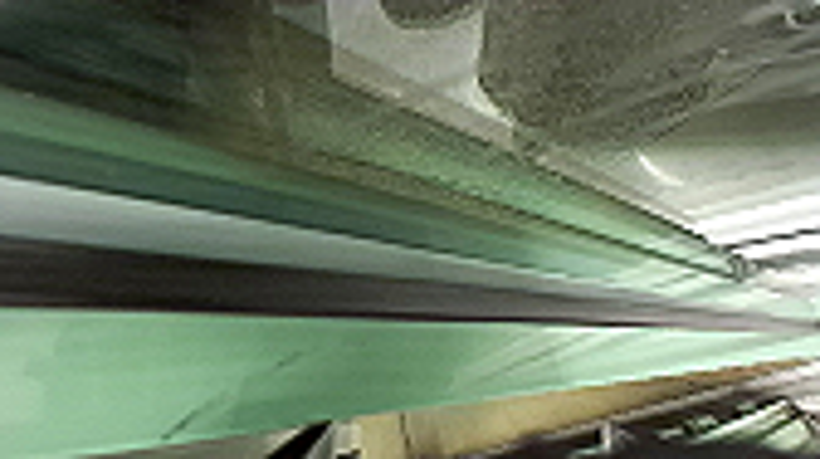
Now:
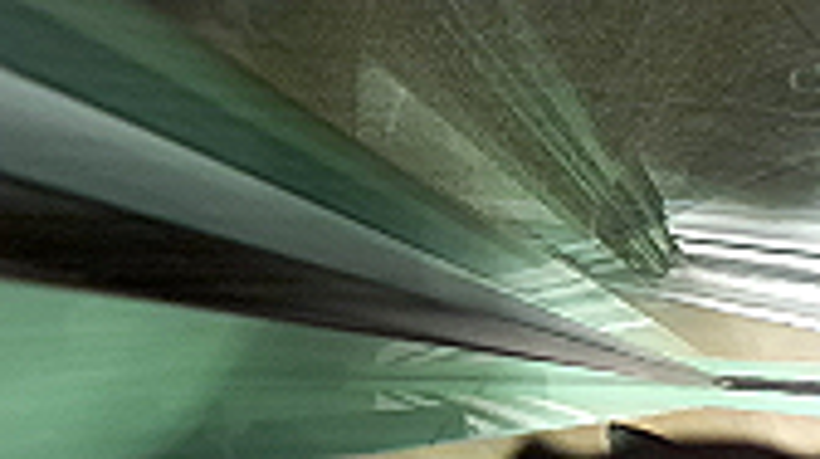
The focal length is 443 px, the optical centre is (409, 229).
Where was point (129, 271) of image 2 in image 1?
on the gripper
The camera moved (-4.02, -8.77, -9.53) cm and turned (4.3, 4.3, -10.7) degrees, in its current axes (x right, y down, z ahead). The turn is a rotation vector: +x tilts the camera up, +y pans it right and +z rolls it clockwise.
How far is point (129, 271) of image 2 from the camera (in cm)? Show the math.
In image 1: it moves with the camera, so can't triangulate
Depth by eye ≈ 8.4 cm
